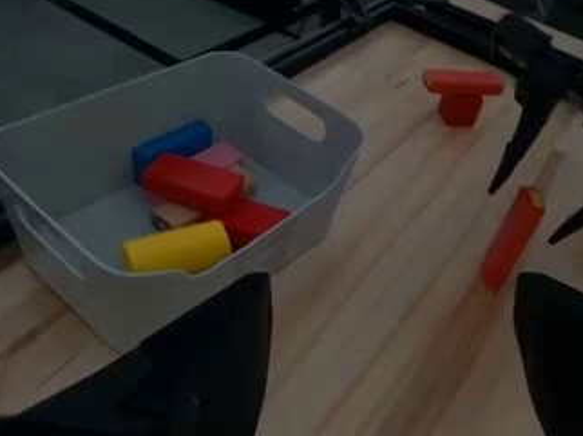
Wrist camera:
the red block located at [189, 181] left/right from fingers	4.5 in to the left
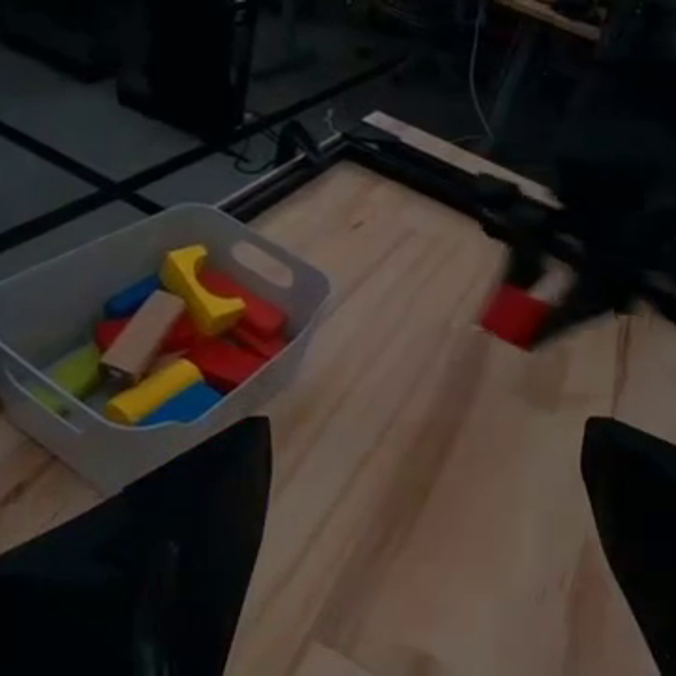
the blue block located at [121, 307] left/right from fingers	7.6 in to the left
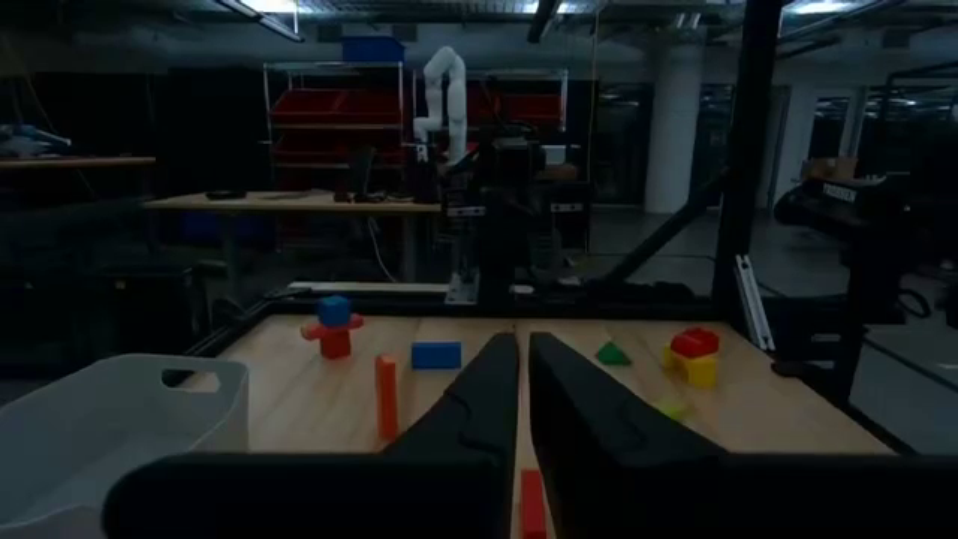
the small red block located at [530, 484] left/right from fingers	1.0 in to the right
